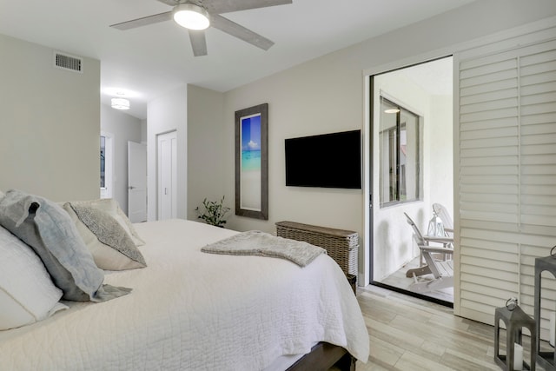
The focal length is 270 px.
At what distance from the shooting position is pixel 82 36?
288 cm

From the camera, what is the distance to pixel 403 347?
1.89 meters

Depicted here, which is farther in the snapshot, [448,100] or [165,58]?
[448,100]

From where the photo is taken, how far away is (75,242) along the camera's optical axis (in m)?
1.03

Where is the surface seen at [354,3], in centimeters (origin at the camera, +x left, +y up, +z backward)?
(-65, 155, -231)

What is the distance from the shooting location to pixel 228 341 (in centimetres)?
104

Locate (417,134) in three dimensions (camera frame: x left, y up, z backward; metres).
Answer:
(-2.11, 0.77, -4.09)

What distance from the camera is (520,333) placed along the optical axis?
1558mm

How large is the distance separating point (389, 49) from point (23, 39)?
12.8 ft

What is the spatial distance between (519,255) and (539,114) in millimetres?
1035

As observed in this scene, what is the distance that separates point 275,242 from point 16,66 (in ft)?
11.4

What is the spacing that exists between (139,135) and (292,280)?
6.57 m

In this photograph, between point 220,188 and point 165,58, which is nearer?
point 165,58

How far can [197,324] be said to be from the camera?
3.18 feet

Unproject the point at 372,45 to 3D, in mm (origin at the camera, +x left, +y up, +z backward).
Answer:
(-998, 1481, -2869)

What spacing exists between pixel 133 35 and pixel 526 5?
3.47 meters

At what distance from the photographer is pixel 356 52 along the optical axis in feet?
9.81

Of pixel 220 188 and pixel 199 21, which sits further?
pixel 220 188

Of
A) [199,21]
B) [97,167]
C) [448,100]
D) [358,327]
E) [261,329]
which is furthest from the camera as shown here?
[448,100]

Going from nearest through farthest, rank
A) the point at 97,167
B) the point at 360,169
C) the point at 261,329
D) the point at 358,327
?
the point at 261,329 → the point at 358,327 → the point at 360,169 → the point at 97,167

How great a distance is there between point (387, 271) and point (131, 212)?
558cm

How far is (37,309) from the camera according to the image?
85 centimetres

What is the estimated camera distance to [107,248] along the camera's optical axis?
1312mm
